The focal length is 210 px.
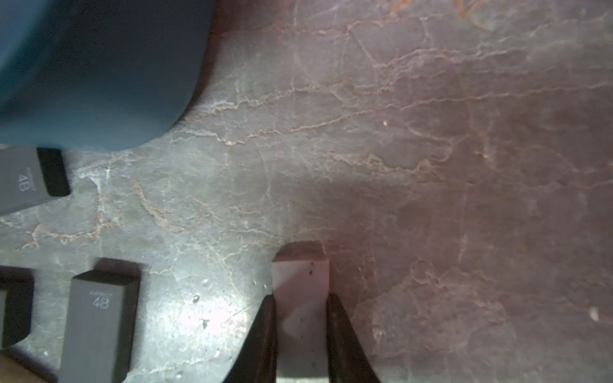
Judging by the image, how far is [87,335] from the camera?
0.093m

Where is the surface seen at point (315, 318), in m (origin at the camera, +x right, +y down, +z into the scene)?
(0.005, 0.050, 0.087)

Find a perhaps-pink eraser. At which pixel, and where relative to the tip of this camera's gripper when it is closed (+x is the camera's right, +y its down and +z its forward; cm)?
[299,288], offset (-0.2, -1.2, -0.7)

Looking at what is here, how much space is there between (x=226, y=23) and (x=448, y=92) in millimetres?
108

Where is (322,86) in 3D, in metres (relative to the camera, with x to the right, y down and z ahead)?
(0.009, -0.044, 0.101)

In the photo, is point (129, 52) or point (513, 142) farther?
point (513, 142)

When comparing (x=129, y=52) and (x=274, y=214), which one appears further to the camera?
(x=274, y=214)

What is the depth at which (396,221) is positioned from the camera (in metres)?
0.099

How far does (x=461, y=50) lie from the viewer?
0.099m

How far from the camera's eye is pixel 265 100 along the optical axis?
0.332 ft

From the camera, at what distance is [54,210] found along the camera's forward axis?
0.104 metres

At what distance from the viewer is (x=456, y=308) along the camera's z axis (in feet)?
0.320

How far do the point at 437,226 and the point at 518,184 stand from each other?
0.041m

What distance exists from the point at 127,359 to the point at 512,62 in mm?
219

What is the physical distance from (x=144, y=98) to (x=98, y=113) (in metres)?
0.015

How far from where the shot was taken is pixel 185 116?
0.336ft

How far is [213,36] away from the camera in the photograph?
0.336 ft
